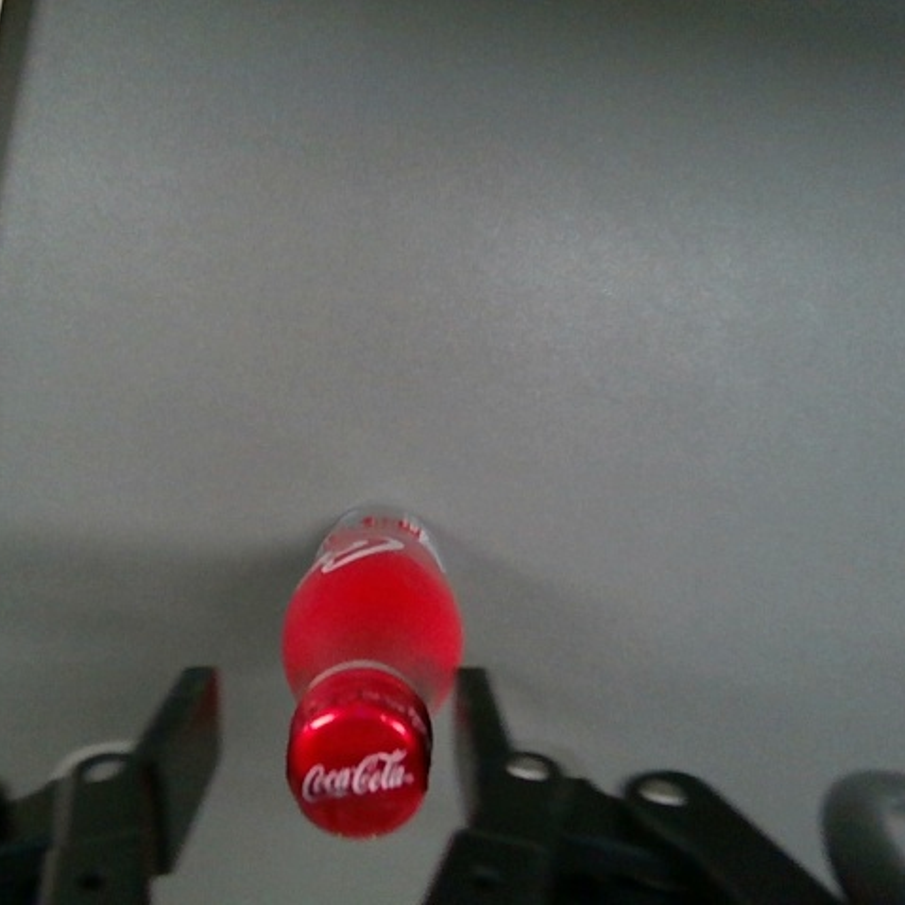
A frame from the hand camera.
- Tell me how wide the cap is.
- roughly 0.026 metres
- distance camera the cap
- roughly 0.133 metres
